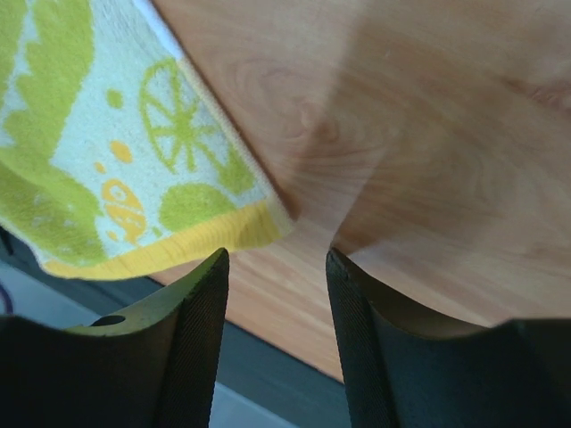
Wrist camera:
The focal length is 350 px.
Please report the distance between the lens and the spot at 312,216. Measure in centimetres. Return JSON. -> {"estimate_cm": 13.9}
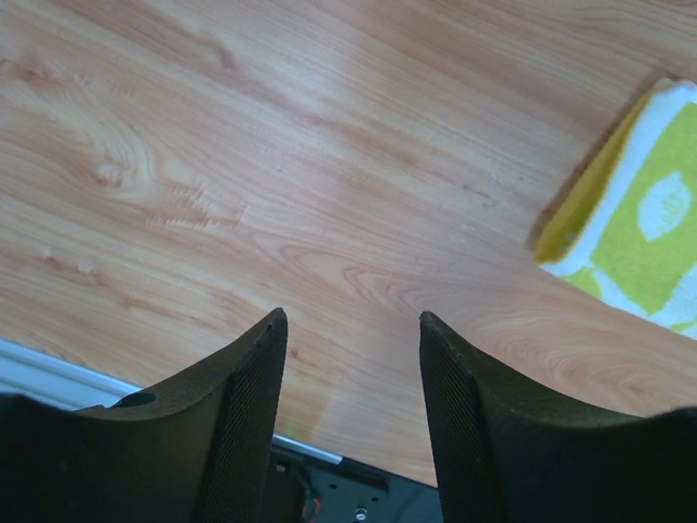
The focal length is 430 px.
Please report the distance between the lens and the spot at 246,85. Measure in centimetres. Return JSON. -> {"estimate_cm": 22.6}
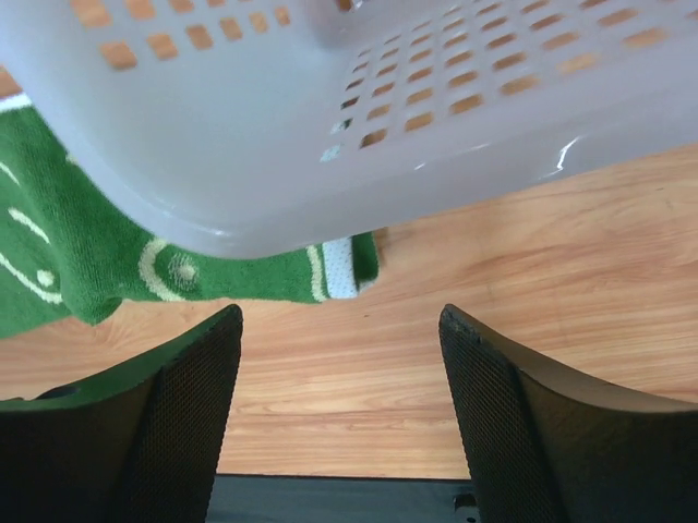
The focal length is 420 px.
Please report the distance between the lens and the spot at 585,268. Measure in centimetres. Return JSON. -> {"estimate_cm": 19.0}
